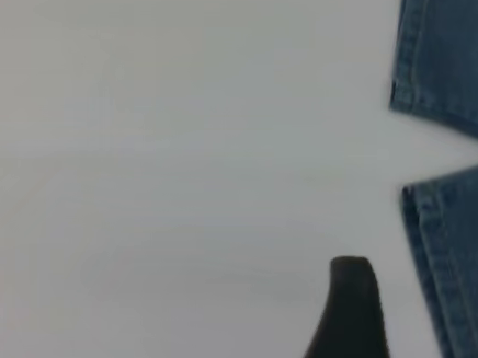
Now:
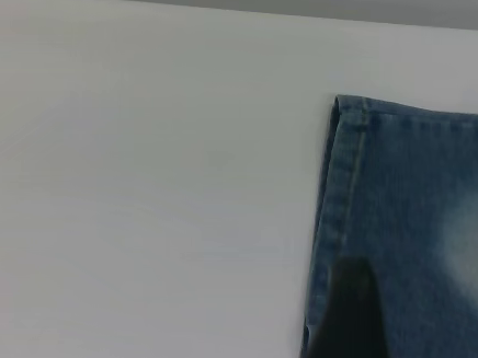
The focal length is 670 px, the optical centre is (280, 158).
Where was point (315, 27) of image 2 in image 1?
out of view
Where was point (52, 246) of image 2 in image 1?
[220, 31]
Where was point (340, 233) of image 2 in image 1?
[417, 31]
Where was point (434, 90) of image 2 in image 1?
out of view
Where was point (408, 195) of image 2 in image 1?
[466, 8]
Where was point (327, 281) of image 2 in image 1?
[408, 56]
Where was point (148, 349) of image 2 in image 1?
[288, 87]
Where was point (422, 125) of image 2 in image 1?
out of view
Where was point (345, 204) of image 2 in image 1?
[420, 13]
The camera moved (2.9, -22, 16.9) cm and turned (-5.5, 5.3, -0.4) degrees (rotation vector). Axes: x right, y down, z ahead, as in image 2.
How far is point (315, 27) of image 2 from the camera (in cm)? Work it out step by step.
In image 1: out of view, so can't triangulate
Depth by eye ~ 51.8 cm
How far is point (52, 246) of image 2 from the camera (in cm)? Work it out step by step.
In image 1: (220, 31)
Lens distortion: small
With the camera's turn undone = (220, 31) rotated by (5.5, -5.3, 0.4) degrees = (156, -40)
Disparity in y = -40 - 246 = -286 px
Pixels from centre = -40 - 158 = -198 px
Depth = (focal length * move down - pixels from centre * move ahead) / disparity = (670 * (-22) - (-198) * 16.9) / (-286) = (-14740 - (-3346.2)) / (-286) = -11393.8 / (-286) = 39.8 cm
